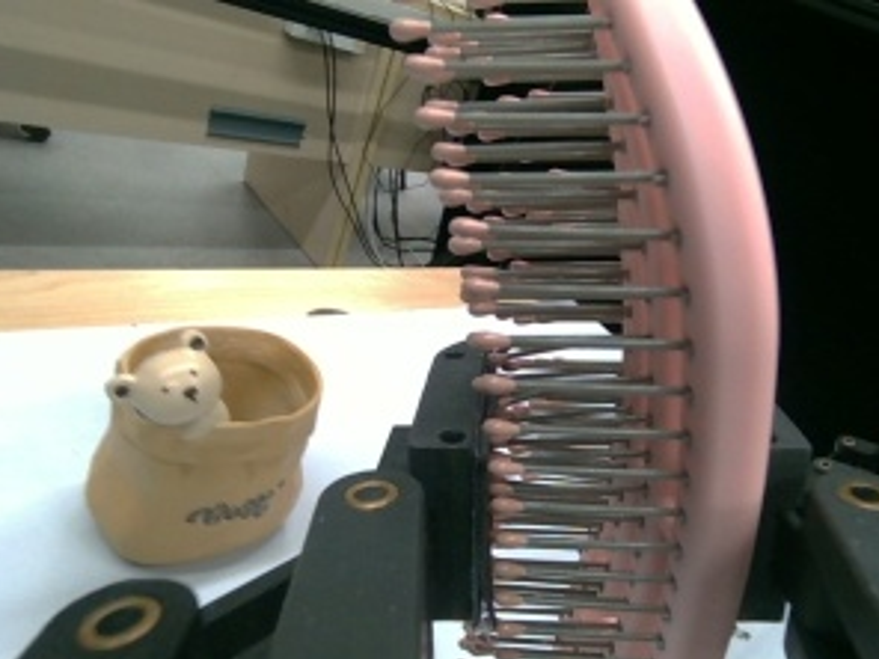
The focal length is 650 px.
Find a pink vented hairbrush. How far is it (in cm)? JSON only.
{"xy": [631, 411], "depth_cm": 8.4}
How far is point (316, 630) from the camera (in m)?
0.05
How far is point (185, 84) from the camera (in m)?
1.28
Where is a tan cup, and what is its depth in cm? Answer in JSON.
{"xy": [188, 497], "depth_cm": 24.5}
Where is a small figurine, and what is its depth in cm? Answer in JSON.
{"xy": [170, 390], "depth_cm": 21.4}
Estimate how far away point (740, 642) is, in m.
0.35
